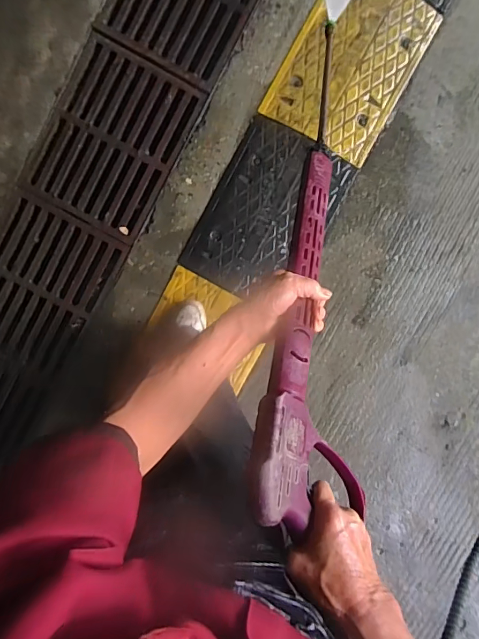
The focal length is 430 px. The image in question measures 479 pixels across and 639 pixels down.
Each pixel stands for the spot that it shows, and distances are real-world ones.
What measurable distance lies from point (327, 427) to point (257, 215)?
662mm

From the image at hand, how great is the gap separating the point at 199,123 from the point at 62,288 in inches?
25.06

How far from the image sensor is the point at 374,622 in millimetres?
370

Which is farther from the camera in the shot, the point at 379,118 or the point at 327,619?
the point at 379,118

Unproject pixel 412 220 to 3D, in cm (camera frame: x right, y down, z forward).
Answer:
(50.0, -28.6, 123.8)

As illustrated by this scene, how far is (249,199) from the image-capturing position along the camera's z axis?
123.5cm

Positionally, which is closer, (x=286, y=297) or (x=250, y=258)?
(x=286, y=297)

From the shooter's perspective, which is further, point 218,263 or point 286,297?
point 218,263

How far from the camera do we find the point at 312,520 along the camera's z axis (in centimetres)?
41.7

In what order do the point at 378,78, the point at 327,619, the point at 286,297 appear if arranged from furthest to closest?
the point at 378,78
the point at 286,297
the point at 327,619

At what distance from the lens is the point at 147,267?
126.6 cm

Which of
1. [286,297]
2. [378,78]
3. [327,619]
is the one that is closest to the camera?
[327,619]

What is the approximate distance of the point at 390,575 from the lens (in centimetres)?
132.9

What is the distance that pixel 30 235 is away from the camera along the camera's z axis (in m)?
1.275

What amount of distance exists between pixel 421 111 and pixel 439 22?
24.3cm

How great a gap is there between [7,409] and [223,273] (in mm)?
776

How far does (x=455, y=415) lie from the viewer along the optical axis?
1.268m

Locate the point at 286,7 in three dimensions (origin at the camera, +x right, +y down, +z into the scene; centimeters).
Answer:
(13.6, -89.6, 123.0)

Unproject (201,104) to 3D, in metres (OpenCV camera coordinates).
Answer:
(-0.111, -0.631, 1.255)

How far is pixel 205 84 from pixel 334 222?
0.548 metres

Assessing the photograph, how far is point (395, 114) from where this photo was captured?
1.227m

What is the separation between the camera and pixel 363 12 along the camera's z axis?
1.186 m

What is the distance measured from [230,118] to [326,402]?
34.99 inches
